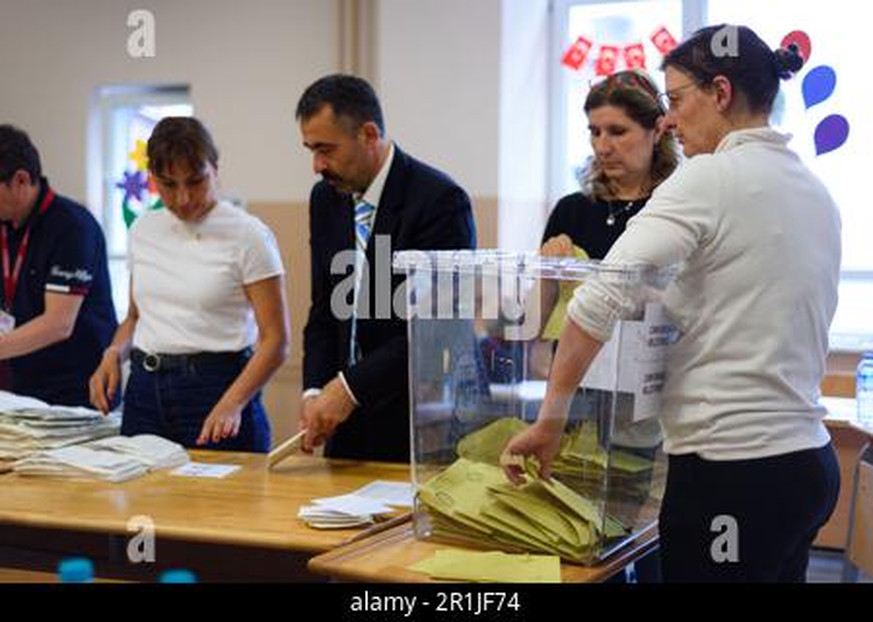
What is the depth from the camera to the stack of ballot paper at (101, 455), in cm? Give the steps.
Edges: (19, 474), (176, 443)
Real span parallel to the image plane ≈ 33.5 cm
Span in pixels = sqrt((176 - 19)^2 + (474 - 443)^2) = 160 px
Focal length ≈ 1040 px
Distance = focal length * real span / span in pixels = 1040 * 33.5 / 160 = 217.8 cm
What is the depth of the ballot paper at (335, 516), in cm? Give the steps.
Edges: (298, 512), (373, 523)
Real span parallel to the image plane ≈ 12.7 cm
Span in pixels = sqrt((373 - 298)^2 + (523 - 512)^2) = 76 px
Distance = focal length * real span / span in pixels = 1040 * 12.7 / 76 = 173.8 cm
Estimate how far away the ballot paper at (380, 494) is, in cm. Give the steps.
Edges: (353, 491), (413, 496)
Real span parallel to the image plane ≈ 11.4 cm
Span in pixels = sqrt((413 - 353)^2 + (496 - 491)^2) = 60 px
Distance = focal length * real span / span in pixels = 1040 * 11.4 / 60 = 197.6 cm
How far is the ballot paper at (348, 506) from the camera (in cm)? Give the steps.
Edges: (315, 505), (388, 505)
Real span parallel to the image plane ≈ 12.6 cm
Span in pixels = 388 - 315 = 73 px
Distance = focal length * real span / span in pixels = 1040 * 12.6 / 73 = 179.5 cm
